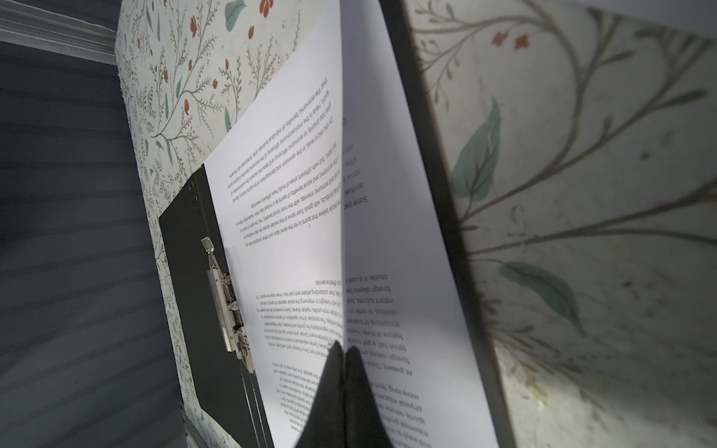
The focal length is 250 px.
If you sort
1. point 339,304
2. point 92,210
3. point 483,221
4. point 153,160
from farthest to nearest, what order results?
point 92,210, point 153,160, point 339,304, point 483,221

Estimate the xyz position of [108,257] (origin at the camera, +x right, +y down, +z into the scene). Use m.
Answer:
(-0.475, 0.074, 0.501)

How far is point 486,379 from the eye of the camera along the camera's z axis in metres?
0.097

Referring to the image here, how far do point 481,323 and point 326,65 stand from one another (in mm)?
132

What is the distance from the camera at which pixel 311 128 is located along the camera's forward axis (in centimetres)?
14.3

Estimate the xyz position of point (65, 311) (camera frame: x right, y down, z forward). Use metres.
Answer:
(-0.511, 0.160, 0.455)

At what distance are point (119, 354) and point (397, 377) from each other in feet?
2.081

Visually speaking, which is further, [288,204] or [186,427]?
[186,427]

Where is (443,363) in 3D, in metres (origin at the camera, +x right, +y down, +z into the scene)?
(0.042, 0.059, 0.108)

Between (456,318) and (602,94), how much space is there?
0.081 m

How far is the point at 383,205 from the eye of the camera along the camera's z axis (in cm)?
11.8

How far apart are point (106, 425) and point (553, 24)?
785mm

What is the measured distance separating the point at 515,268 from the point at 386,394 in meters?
0.092

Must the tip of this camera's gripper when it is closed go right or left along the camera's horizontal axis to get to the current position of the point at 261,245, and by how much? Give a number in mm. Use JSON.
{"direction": "left", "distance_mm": 66}

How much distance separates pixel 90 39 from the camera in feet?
1.627

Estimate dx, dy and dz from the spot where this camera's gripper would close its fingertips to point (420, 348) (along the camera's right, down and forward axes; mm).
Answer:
(35, 5, 20)

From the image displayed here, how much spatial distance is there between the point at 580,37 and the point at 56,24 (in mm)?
772

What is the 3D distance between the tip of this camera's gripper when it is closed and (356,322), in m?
0.047

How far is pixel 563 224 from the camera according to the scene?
7.7cm

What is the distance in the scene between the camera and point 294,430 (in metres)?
0.207

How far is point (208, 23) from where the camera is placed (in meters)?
0.213

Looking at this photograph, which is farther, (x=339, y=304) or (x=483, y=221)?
(x=339, y=304)

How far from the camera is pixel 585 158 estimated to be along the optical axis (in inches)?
2.81

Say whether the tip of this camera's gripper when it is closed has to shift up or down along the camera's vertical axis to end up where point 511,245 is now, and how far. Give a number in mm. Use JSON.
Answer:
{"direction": "up", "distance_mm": 42}

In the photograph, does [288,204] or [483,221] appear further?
[288,204]

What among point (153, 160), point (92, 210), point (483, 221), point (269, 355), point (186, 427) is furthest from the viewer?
point (186, 427)

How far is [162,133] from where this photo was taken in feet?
1.160
